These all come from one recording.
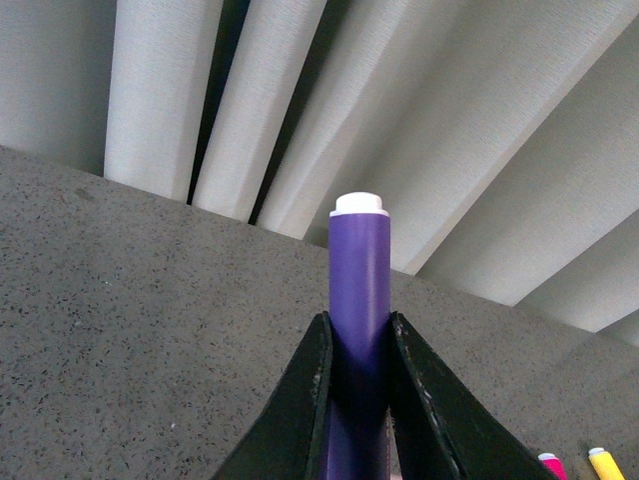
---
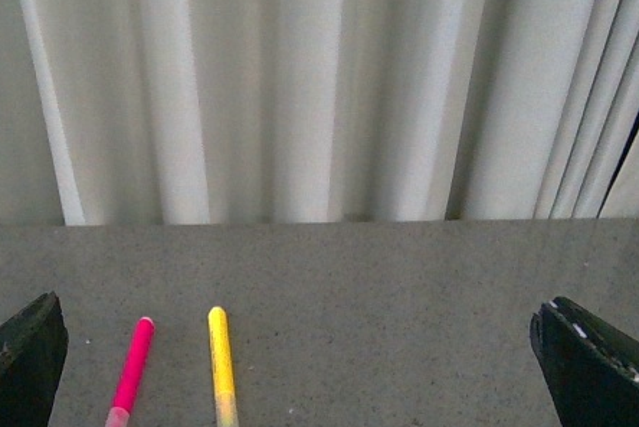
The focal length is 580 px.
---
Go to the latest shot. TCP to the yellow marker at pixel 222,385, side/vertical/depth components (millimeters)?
In the end effector's own frame, reaching the yellow marker at pixel 222,385 takes a move of 25 mm left, 286 mm down and 229 mm forward.
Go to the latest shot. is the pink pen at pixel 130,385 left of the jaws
Yep.
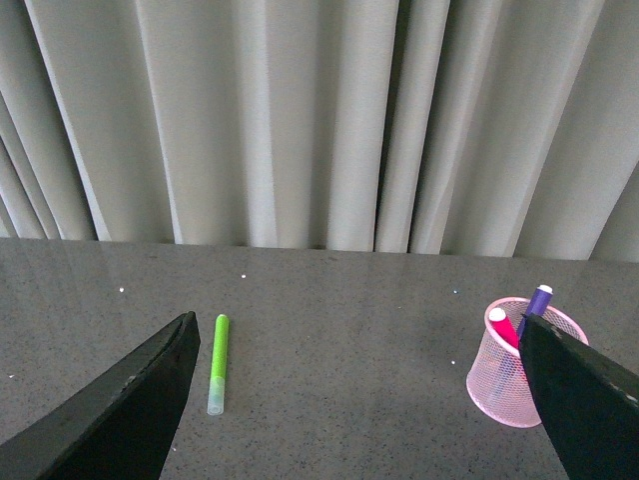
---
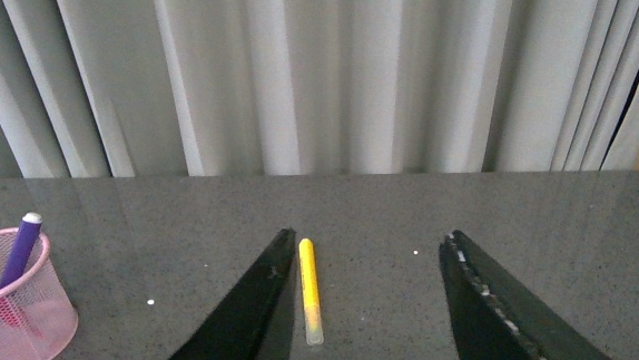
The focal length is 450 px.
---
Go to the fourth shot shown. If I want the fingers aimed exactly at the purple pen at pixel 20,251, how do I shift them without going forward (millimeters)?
You point straight at the purple pen at pixel 20,251 after moving 279 mm left and 208 mm down.
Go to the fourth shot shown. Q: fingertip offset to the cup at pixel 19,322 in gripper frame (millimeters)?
In gripper coordinates, the offset from the fingertips to the cup at pixel 19,322 is 263 mm left, 242 mm down and 165 mm forward.
